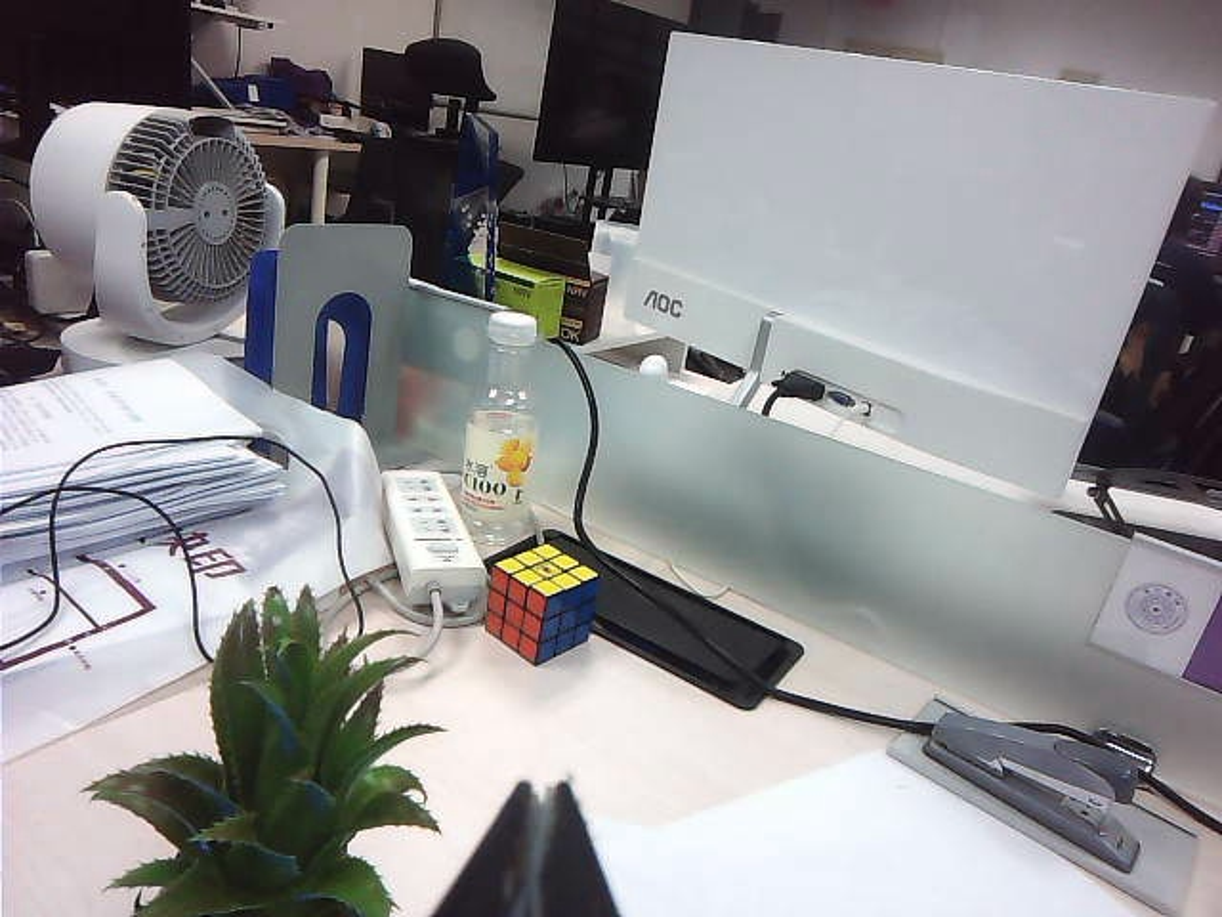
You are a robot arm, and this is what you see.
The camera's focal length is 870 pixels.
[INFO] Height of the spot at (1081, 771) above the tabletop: 5.1 centimetres
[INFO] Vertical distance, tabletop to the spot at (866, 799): 0.0 centimetres
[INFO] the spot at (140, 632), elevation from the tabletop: 2.2 centimetres
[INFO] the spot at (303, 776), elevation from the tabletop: 19.7 centimetres
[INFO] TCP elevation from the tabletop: 31.3 centimetres
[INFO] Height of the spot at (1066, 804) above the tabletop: 2.1 centimetres
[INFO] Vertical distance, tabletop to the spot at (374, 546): 3.0 centimetres
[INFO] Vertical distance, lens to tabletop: 38.5 centimetres
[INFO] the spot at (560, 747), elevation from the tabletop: 0.0 centimetres
